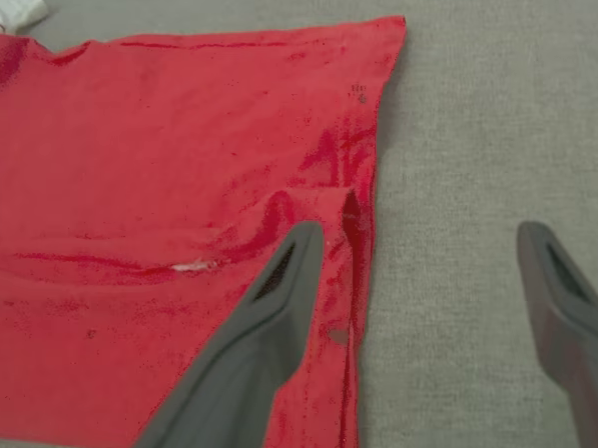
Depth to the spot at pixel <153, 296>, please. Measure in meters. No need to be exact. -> Somewhere near 0.22 m.
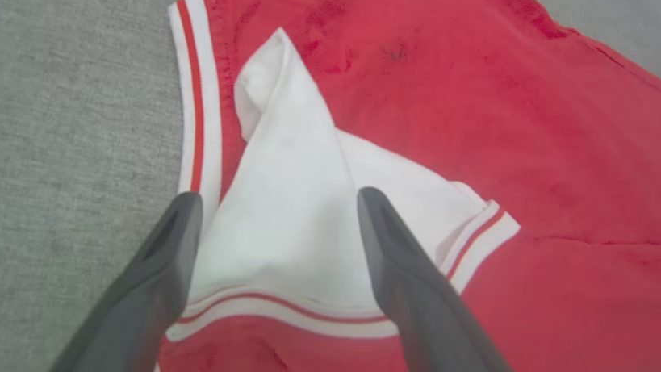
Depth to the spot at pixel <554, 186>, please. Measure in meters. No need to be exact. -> Somewhere near 0.23 m.
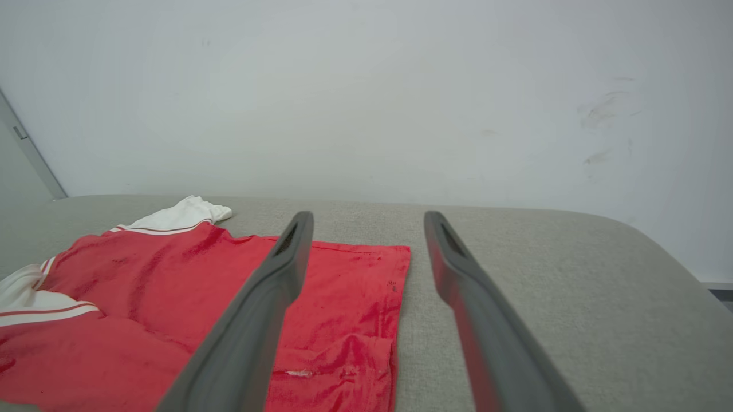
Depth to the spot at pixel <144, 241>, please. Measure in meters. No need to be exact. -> Somewhere near 0.36 m.
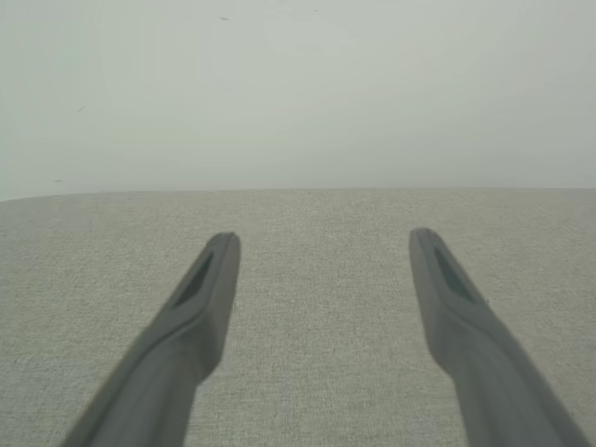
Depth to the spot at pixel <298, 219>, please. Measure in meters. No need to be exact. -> Somewhere near 0.42 m.
